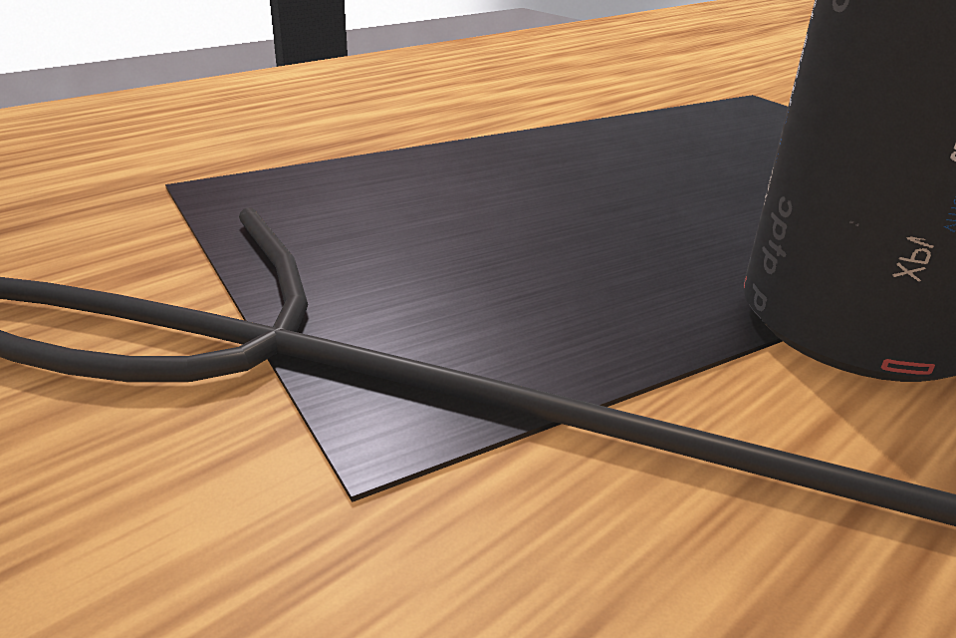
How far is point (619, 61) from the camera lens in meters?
0.547

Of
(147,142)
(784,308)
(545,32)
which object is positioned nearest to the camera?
(784,308)

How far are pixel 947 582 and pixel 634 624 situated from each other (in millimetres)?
67

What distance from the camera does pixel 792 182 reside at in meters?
0.205

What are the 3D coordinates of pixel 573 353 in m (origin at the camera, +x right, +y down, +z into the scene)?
(0.028, 0.010, 0.216)

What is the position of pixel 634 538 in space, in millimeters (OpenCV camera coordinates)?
(34, 47, 160)

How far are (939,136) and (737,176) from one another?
17.6cm

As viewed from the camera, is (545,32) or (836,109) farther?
(545,32)

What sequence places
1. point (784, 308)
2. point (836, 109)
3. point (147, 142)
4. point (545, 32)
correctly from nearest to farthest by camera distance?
1. point (836, 109)
2. point (784, 308)
3. point (147, 142)
4. point (545, 32)

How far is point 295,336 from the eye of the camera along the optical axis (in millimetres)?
207

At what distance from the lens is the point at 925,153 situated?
6.85 inches

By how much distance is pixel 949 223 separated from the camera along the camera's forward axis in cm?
17.9

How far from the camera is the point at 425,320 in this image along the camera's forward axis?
0.229m

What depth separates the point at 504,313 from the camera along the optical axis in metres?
0.234

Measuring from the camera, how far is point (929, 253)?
0.184 m

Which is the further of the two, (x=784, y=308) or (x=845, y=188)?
(x=784, y=308)

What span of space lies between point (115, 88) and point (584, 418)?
166.15 inches

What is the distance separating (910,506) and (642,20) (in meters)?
0.622

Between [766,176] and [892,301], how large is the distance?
0.168 metres

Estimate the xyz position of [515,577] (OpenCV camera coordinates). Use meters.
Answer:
(0.008, 0.052, 0.150)

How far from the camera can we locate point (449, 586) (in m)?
0.148

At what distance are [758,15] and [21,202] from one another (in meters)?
0.687
